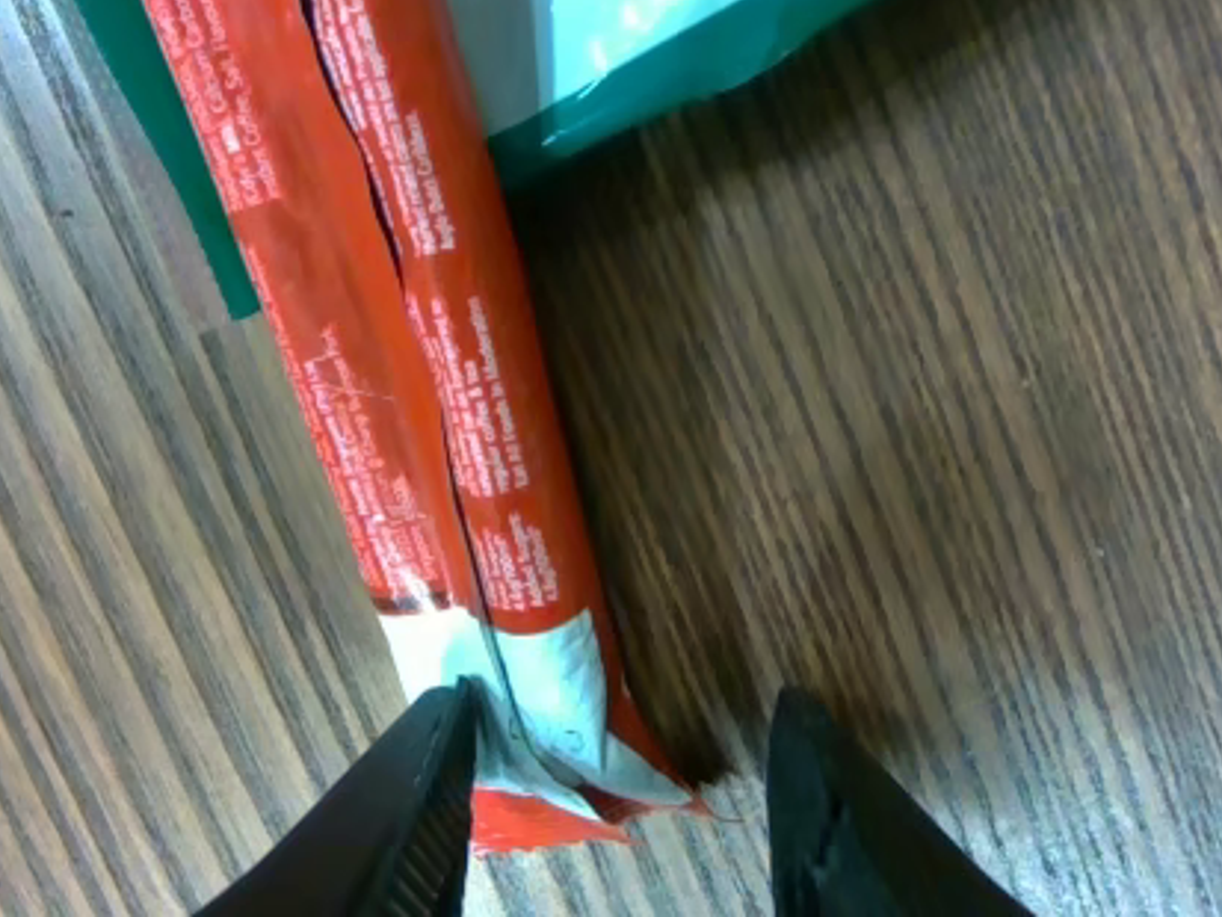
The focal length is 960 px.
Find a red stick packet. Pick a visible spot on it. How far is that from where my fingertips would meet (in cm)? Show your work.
Where the fingertips would meet: pixel (618, 734), depth: about 9.5 cm
Red stick packet: pixel (329, 107), depth: about 7.6 cm
Forward = object depth - fingertip depth = 7.6 - 9.5 = -1.9 cm
Right of the fingertips: about -2.3 cm
Down from the fingertips: about -5.7 cm
Straight-line distance = sqrt(forward^2 + right^2 + down^2) = sqrt((-1.9)^2 + (-2.3)^2 + (-5.7)^2) = 6.4 cm
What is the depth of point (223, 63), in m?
0.077
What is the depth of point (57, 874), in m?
0.124
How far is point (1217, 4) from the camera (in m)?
0.077
